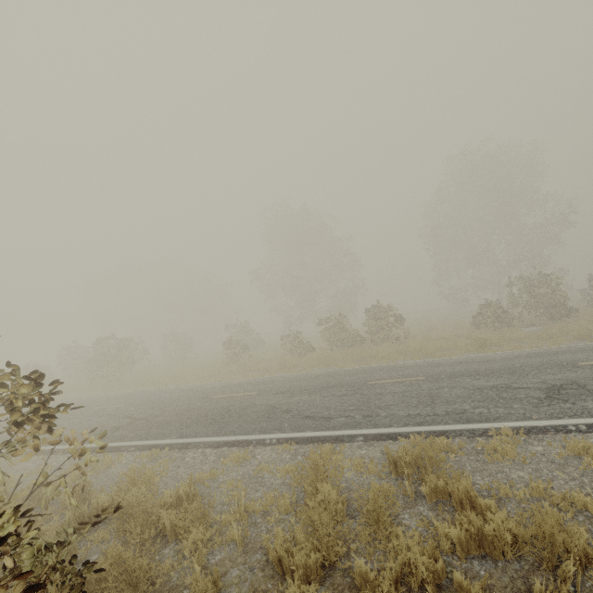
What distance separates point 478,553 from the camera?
10.3 feet

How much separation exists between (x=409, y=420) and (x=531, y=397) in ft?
9.16

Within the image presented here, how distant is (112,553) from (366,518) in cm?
295

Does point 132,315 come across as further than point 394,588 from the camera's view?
Yes

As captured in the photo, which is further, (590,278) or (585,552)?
(590,278)

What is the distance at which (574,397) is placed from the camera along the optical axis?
20.5 feet

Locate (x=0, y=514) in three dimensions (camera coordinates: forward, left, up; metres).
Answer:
(2.02, 2.01, -1.48)

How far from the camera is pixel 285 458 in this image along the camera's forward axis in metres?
6.01

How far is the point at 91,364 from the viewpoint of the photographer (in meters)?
21.9

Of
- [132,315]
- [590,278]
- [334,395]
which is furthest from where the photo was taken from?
[132,315]

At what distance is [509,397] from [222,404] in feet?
26.7

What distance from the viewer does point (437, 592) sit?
2846mm

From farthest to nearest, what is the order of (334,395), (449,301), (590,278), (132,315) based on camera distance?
(132,315) > (449,301) > (590,278) > (334,395)

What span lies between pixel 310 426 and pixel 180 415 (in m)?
4.83

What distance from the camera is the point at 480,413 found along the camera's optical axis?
626cm

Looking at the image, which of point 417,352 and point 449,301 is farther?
point 449,301

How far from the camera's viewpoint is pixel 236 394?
11.1 meters

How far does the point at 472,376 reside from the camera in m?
8.75

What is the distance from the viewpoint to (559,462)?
4.50 meters

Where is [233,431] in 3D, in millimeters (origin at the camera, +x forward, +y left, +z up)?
(7523, 1610, -3421)
